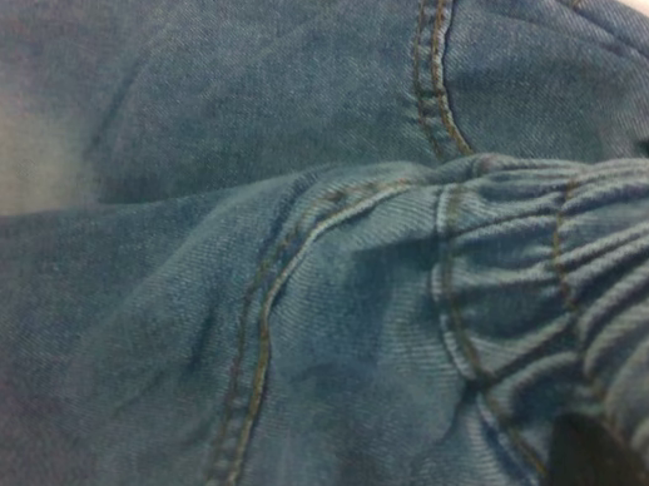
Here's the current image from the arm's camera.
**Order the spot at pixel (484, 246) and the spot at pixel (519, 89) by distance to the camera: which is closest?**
the spot at pixel (484, 246)

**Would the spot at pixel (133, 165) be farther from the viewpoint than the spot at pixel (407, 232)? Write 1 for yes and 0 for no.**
1

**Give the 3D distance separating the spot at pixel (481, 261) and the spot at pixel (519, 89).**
96 mm

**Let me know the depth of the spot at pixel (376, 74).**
265 mm

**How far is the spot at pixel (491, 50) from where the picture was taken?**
253 mm

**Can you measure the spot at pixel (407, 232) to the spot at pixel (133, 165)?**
149 mm

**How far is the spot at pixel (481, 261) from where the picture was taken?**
174 mm

